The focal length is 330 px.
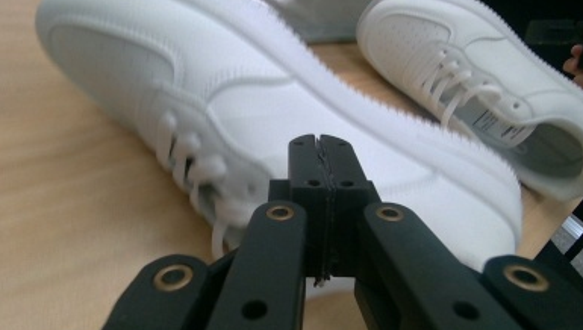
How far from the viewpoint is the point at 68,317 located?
0.146 metres

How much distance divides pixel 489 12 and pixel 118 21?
334 mm

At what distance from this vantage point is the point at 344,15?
464mm

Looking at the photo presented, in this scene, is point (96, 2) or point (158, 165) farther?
point (158, 165)

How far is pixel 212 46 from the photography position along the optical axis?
0.154m

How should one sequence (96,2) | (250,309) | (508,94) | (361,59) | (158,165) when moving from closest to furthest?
(250,309), (96,2), (158,165), (508,94), (361,59)

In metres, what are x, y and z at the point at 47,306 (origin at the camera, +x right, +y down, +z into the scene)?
(-0.108, 0.063, 0.146)

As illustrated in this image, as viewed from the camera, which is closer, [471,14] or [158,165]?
[158,165]

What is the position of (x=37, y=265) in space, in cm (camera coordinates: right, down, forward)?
(-12.0, 4.7, 15.5)

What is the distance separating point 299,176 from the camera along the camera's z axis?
9.1 cm

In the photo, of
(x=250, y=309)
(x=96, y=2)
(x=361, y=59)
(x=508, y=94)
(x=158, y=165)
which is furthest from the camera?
(x=361, y=59)

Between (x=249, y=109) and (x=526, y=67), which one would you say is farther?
(x=526, y=67)

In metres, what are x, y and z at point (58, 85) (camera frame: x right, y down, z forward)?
(-0.160, -0.055, 0.227)

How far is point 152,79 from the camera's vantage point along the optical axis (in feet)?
0.506

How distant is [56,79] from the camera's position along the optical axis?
0.753 ft

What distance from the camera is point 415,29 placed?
0.321 metres

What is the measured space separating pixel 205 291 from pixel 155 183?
158 mm

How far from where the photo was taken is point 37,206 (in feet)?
0.563

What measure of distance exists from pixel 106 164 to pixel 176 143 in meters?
0.071

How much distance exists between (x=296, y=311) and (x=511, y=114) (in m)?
0.300

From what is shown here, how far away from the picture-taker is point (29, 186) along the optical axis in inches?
6.96

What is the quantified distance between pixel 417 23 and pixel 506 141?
0.144m

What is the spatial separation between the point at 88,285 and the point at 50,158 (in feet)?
0.271
